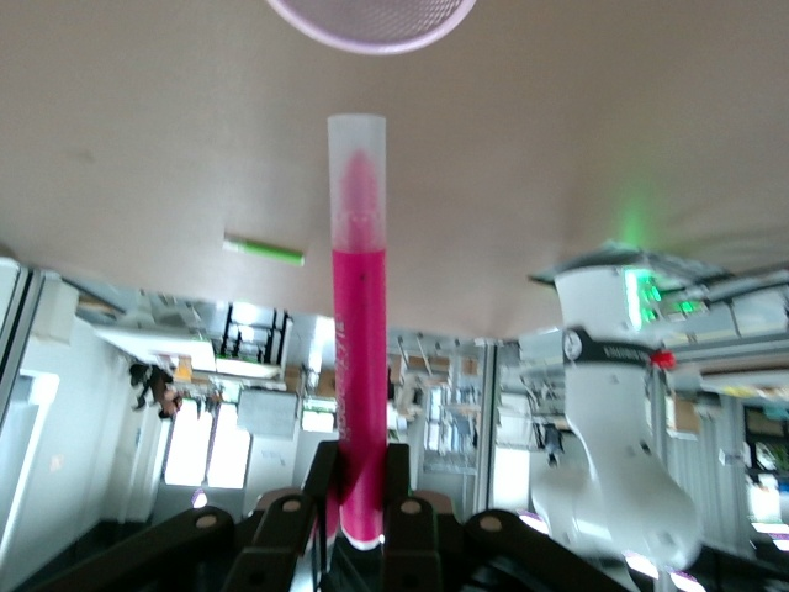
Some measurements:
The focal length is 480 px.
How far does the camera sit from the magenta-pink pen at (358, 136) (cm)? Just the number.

12.7

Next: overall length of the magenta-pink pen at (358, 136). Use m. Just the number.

0.129

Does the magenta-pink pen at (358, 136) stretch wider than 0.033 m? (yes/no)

No.

